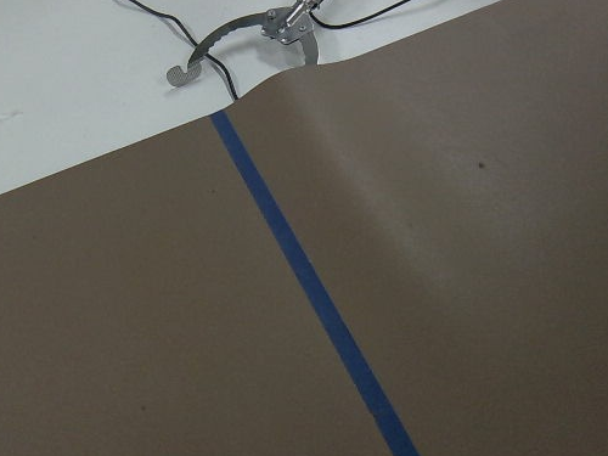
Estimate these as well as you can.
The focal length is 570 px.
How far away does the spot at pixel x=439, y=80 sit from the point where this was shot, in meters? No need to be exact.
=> 0.37 m
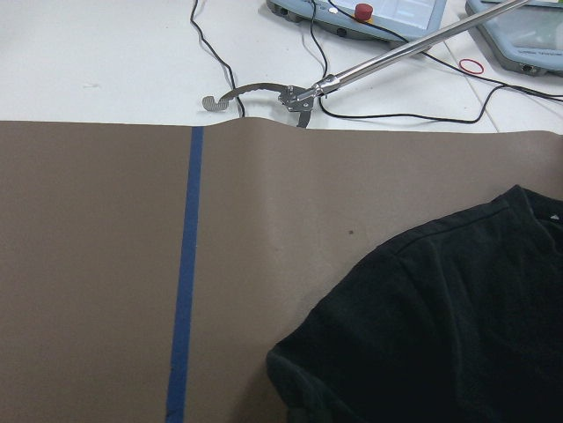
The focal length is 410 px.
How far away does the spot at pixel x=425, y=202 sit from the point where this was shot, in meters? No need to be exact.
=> 0.34 m
